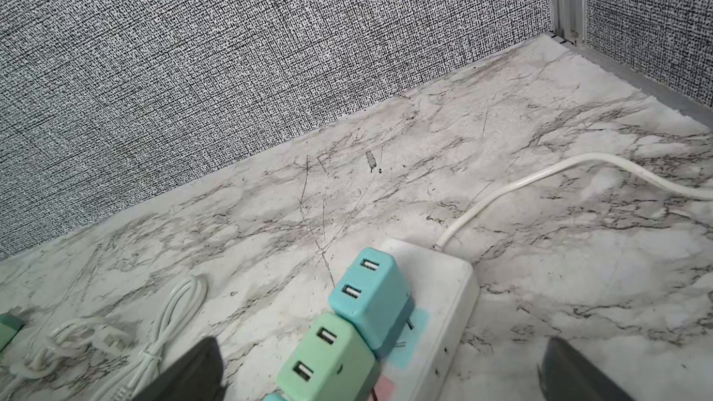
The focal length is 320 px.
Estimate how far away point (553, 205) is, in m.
0.271
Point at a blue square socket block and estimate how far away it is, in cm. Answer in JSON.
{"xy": [371, 297], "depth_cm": 17.8}
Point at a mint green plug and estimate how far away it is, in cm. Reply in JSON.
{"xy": [328, 375], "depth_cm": 15.7}
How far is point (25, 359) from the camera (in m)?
0.380
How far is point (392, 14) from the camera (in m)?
0.509
